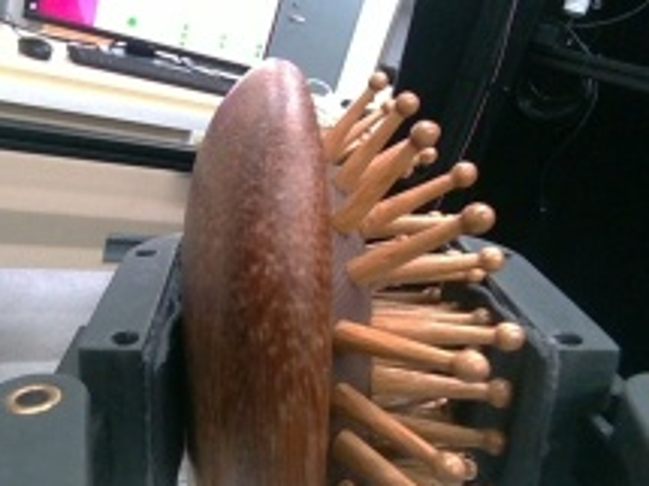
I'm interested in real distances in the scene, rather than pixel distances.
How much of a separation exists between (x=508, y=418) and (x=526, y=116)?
54.46 inches

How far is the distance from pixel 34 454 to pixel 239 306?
0.090 ft

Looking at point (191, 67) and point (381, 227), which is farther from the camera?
point (191, 67)

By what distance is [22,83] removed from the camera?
110.5 cm

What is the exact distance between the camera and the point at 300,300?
0.248 feet

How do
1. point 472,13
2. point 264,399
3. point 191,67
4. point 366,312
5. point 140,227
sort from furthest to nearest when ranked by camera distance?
1. point 191,67
2. point 140,227
3. point 472,13
4. point 366,312
5. point 264,399

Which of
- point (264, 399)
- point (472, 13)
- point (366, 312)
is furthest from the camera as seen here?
point (472, 13)

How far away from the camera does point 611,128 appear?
1.316 metres

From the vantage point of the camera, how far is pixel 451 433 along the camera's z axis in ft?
0.302

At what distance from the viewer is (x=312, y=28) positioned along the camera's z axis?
4.915 m

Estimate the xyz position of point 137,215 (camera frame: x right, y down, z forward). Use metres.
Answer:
(-0.413, -0.060, 1.406)

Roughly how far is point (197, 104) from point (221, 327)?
135.5 centimetres

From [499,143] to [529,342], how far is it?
1355 millimetres

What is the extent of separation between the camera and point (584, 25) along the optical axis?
1.324m

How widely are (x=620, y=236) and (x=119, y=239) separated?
3.336 ft

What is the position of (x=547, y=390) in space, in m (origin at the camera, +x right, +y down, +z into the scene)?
(0.027, 0.018, 0.084)

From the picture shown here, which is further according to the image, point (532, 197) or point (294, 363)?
point (532, 197)

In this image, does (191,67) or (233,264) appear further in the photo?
(191,67)

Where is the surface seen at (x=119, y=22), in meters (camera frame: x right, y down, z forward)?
(-0.490, -0.525, 1.517)

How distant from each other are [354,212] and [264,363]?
4.2 centimetres

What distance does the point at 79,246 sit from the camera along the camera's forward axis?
53.88 inches

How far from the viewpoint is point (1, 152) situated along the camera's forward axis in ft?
3.875

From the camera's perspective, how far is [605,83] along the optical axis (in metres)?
1.308
